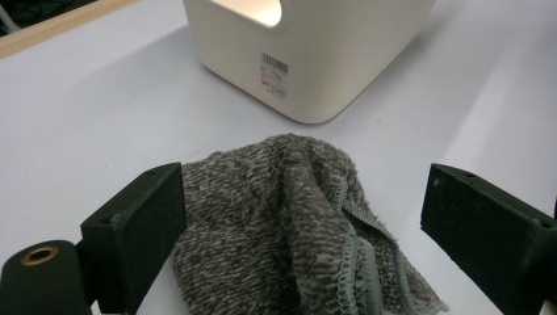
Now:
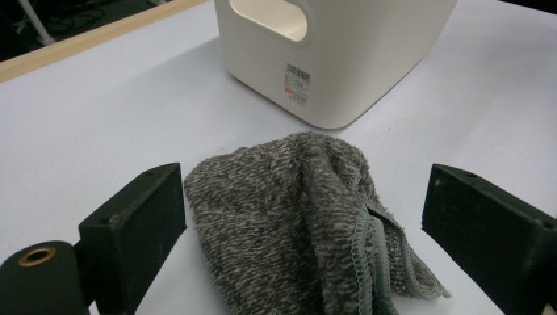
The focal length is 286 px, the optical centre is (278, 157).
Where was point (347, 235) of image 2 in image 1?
[332, 271]
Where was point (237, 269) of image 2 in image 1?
[211, 298]
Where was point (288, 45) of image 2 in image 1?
[262, 32]
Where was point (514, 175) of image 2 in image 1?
[510, 166]
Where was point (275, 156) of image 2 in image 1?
[251, 164]
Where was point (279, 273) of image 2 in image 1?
[259, 300]
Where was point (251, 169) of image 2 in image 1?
[225, 180]
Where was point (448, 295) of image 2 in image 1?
[447, 309]
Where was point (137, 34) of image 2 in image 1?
[99, 23]
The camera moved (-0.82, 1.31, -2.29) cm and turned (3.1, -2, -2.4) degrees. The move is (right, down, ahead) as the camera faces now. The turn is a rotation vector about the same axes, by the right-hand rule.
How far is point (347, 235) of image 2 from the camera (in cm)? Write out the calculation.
In image 1: (332, 271)
Lens distortion: small
Corrected for the turn = (332, 271) rotated by (-3.1, 2, 2.4) degrees = (339, 293)
Shift in y = 293 - 235 = 58 px
Pixels from centre = 293 - 157 = 136 px
Depth = (focal length · move down - pixels from centre · move ahead) / shift = (286 · 1.31 - 136 · (-2.29)) / 58 = (374.66 - (-311.44)) / 58 = 686.1 / 58 = 11.8 cm
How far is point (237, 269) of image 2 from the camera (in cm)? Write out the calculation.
In image 1: (211, 298)
Lens distortion: small
Corrected for the turn = (211, 298) rotated by (-3.1, 2, 2.4) degrees = (213, 314)
Shift in y = 314 - 269 = 45 px
Pixels from centre = 314 - 157 = 157 px
Depth = (focal length · move down - pixels from centre · move ahead) / shift = (286 · 1.31 - 157 · (-2.29)) / 45 = (374.66 - (-359.53)) / 45 = 734.19 / 45 = 16.3 cm
